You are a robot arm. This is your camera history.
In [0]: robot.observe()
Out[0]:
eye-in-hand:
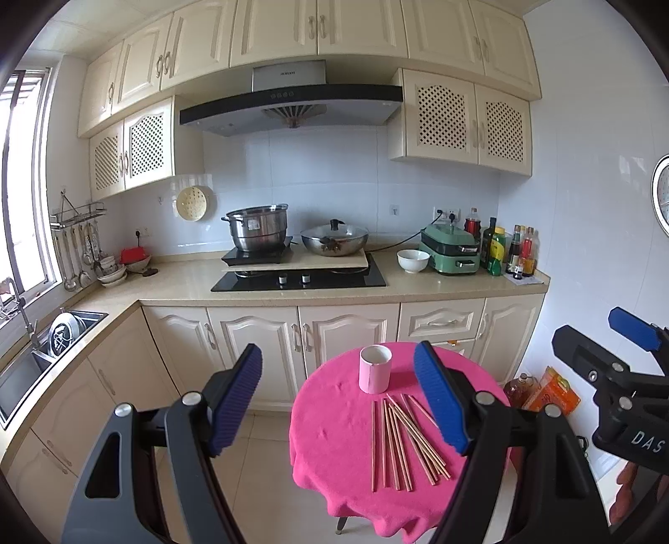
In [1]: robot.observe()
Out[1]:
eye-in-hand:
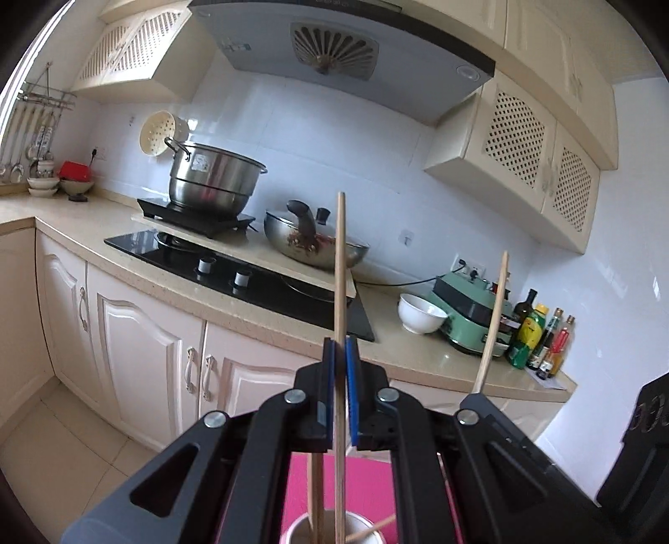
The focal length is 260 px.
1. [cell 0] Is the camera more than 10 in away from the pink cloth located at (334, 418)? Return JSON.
{"result": true}
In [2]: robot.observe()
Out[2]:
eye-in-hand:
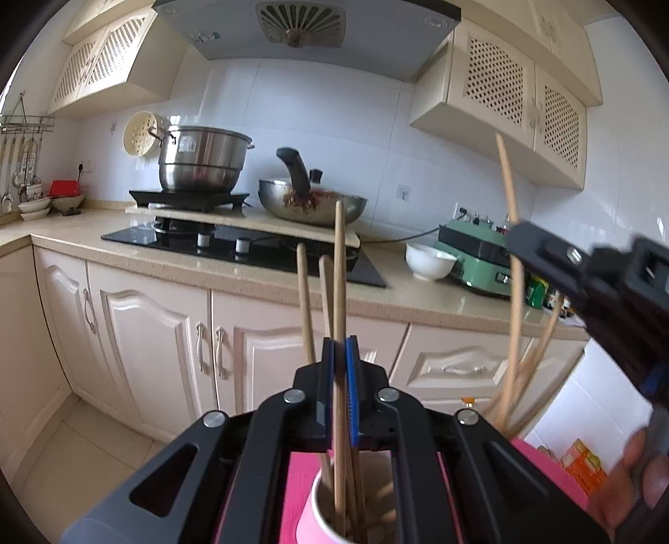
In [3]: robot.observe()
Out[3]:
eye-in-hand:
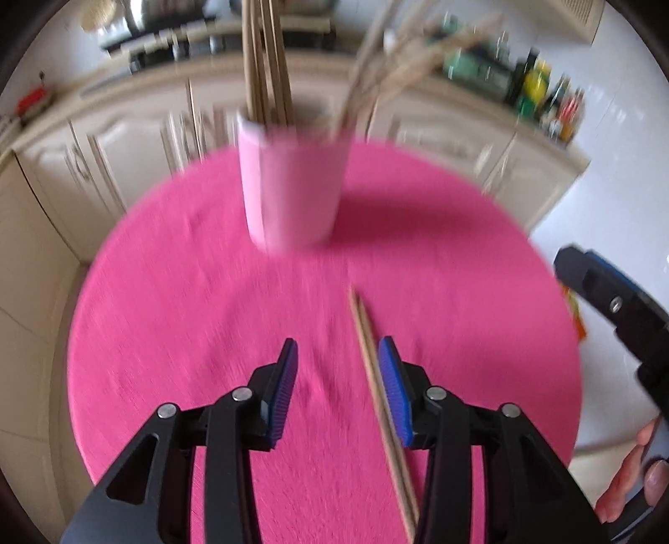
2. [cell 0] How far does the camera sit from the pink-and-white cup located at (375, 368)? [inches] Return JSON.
{"result_in": 23.2}
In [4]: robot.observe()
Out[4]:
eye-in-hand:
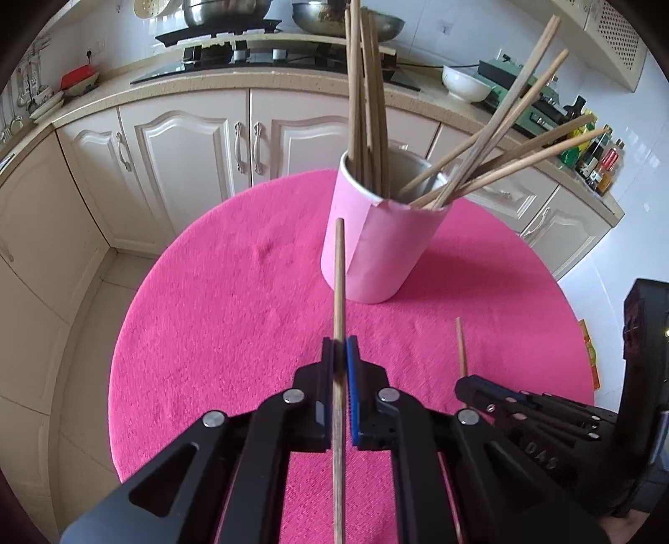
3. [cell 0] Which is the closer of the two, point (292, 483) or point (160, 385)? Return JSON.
{"result": "point (292, 483)"}
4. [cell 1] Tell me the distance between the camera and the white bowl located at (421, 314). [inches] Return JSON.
{"result_in": 26.3}
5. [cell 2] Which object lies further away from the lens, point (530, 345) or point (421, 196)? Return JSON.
{"result": "point (421, 196)"}
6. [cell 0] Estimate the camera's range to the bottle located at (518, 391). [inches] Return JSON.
{"result_in": 40.0}
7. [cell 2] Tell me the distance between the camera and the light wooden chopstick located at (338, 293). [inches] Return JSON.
{"result_in": 5.4}
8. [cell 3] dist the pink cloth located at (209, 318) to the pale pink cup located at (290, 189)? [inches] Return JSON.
{"result_in": 4.4}
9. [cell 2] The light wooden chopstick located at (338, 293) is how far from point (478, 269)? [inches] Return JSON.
{"result_in": 25.3}
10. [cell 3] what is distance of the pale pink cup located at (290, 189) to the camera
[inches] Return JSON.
{"result_in": 6.3}
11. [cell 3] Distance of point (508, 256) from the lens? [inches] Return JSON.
{"result_in": 10.7}
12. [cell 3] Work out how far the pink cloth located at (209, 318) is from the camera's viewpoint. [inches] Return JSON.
{"result_in": 6.9}
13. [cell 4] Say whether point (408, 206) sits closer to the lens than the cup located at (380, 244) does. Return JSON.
{"result": true}
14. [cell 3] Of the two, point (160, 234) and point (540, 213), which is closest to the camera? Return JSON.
{"result": "point (160, 234)"}
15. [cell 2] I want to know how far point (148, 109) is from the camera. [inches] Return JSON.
{"result_in": 29.8}
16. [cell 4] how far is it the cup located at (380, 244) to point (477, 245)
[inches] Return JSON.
{"result_in": 8.1}
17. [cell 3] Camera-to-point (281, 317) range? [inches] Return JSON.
{"result_in": 7.4}
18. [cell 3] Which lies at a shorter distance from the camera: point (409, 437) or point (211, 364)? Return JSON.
{"result": "point (409, 437)"}
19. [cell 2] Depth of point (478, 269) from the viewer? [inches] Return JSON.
{"result_in": 25.3}
